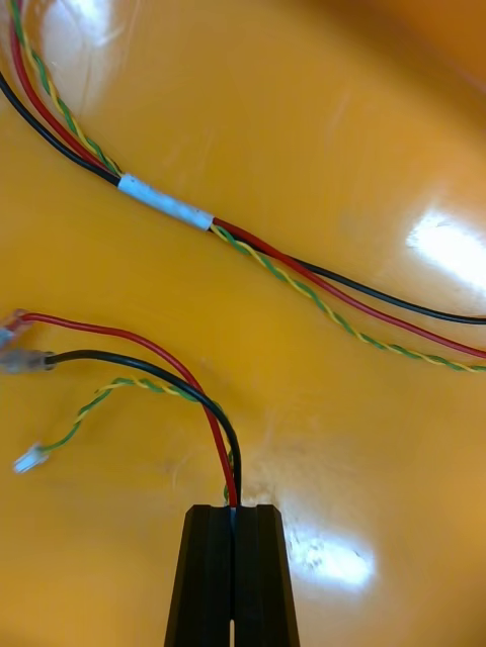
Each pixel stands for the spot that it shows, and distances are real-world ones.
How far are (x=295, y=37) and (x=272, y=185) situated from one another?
0.034 meters

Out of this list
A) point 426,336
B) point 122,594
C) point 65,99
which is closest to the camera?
point 65,99

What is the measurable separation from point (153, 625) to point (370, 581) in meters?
0.081

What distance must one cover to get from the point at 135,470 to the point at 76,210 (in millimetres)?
79

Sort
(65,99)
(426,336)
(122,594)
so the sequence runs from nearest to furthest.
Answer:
(65,99), (426,336), (122,594)

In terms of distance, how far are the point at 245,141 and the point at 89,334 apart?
6.6cm

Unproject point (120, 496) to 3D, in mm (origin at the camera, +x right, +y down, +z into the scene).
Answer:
(-36, 56, 128)

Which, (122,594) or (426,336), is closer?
(426,336)

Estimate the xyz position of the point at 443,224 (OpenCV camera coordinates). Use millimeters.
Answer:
(57, -27, 107)

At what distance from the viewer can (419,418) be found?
0.124 metres

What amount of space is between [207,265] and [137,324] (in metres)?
0.025

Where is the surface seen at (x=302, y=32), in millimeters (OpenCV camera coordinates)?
(16, -68, 93)

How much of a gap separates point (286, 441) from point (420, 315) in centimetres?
5.5

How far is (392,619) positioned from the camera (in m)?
0.149

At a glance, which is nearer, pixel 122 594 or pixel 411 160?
pixel 411 160

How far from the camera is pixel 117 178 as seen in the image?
98mm

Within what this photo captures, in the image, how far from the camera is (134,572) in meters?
0.138

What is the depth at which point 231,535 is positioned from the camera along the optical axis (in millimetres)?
94

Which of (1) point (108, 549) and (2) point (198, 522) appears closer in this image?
(2) point (198, 522)

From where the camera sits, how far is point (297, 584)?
142 millimetres

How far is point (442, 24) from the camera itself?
8.6 centimetres

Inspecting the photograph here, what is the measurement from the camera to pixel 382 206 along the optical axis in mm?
105

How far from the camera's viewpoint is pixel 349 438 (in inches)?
4.91
